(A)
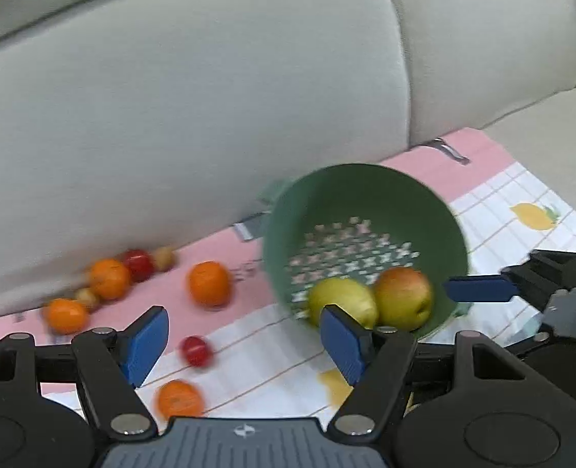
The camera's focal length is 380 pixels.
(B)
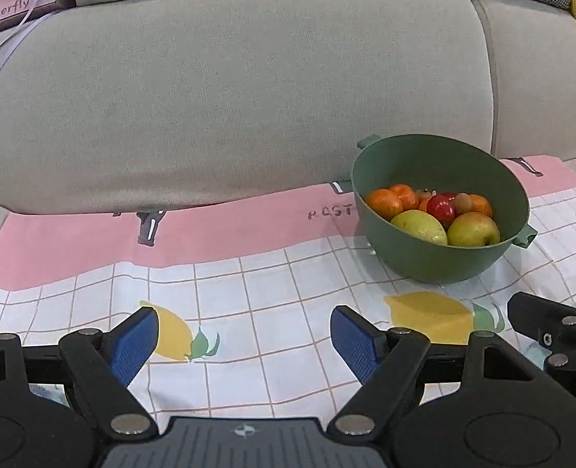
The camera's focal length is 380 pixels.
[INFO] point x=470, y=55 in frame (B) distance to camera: 504 mm.
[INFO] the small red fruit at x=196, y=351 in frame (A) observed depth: 328 mm.
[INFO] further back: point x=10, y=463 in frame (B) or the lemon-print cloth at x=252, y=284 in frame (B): The lemon-print cloth at x=252, y=284 in frame (B).
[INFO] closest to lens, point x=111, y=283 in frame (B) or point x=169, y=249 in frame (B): Point x=111, y=283 in frame (B).
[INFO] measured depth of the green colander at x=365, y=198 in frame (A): 418 mm.
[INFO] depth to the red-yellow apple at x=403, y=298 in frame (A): 314 mm.
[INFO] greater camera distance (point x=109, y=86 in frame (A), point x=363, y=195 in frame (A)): Point x=363, y=195 in frame (A).
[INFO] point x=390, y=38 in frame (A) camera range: 475 mm.
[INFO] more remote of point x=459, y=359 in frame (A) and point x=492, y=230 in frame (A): Point x=492, y=230 in frame (A).
